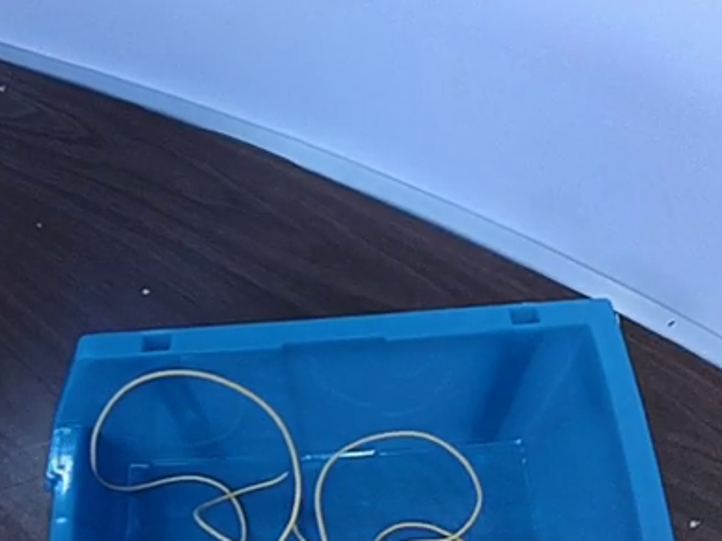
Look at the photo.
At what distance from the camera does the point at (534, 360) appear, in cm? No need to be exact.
24cm.
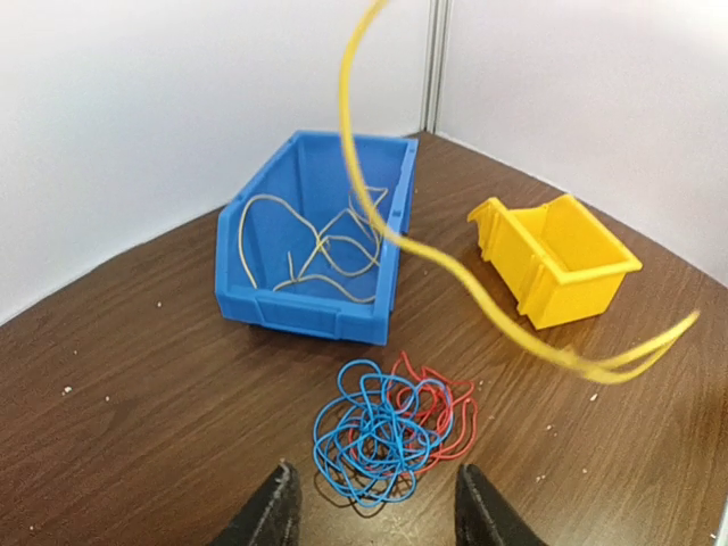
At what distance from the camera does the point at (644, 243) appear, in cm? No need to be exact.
50cm.
